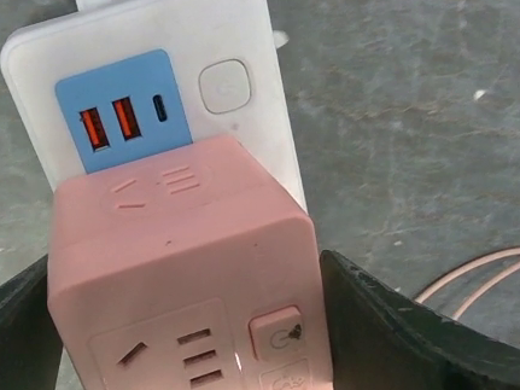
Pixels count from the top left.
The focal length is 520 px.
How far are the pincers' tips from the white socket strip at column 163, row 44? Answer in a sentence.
The gap between the jaw tips and the white socket strip at column 163, row 44 is about 2.5 inches.
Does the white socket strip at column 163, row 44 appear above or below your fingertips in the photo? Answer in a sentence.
In the photo, the white socket strip at column 163, row 44 is above the fingertips.
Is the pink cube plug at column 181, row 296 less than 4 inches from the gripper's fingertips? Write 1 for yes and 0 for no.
1
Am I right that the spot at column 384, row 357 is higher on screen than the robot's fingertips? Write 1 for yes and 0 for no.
0.
